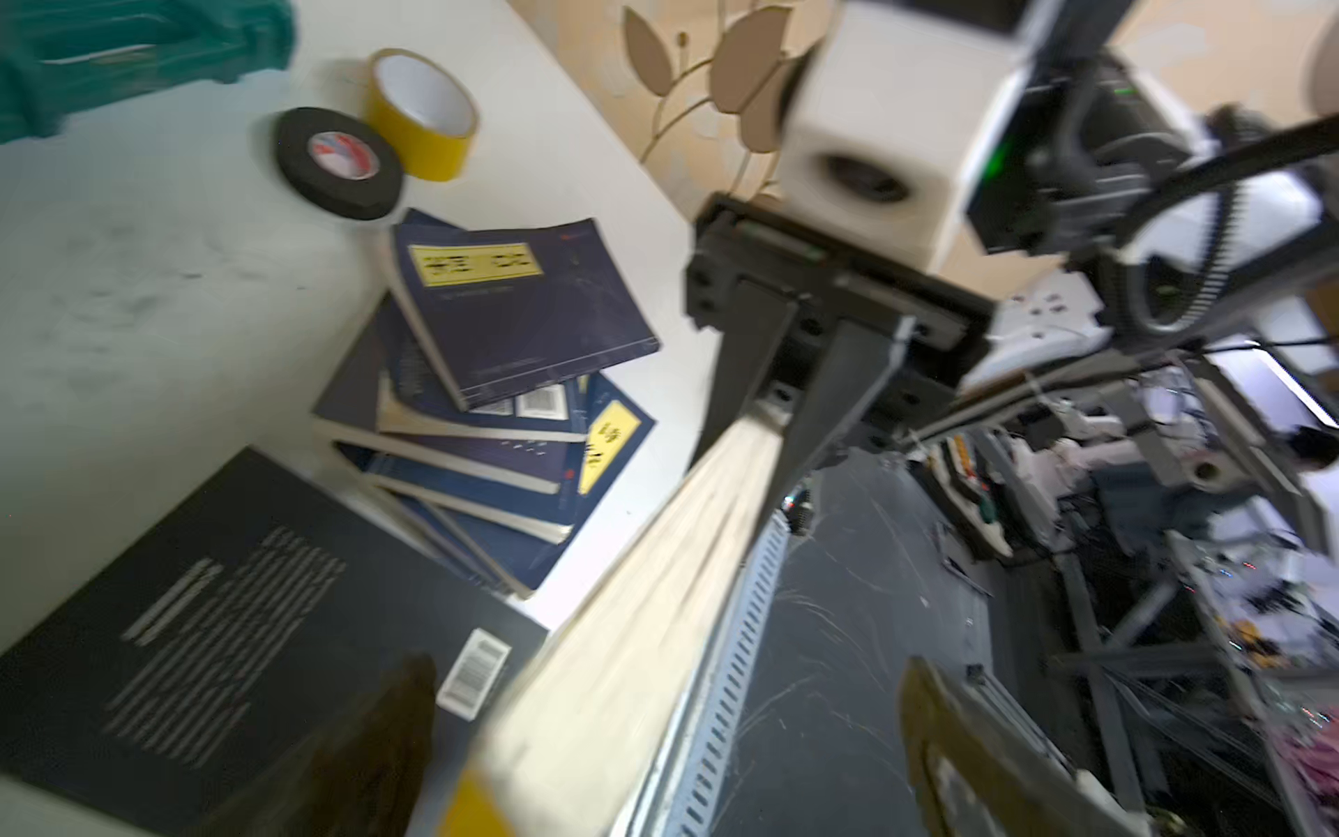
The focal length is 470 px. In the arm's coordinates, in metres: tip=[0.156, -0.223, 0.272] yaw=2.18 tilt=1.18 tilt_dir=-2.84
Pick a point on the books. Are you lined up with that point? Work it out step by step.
Books: at (506, 327)
Spot straight below the gripper: (667, 681)
Error right in the picture ~ -0.013 m
Error up in the picture ~ 0.226 m
Picture right, in the arm's axes = (cos(yaw), sin(yaw)) = (cos(2.18), sin(2.18)) = (-0.572, 0.820)
Picture up, in the arm's axes = (-sin(yaw), cos(yaw)) = (-0.820, -0.572)
Move = error right * picture right + error up * picture up = -0.013 * (-0.572, 0.820) + 0.226 * (-0.820, -0.572) = (-0.178, -0.140) m
Goal = tip + move = (0.156, -0.223) + (-0.178, -0.140) = (-0.022, -0.363) m
Length of the move = sqrt((-0.178)**2 + (-0.140)**2) = 0.226 m
Lined up (within 0.02 m)? 0.226 >= 0.02, so no
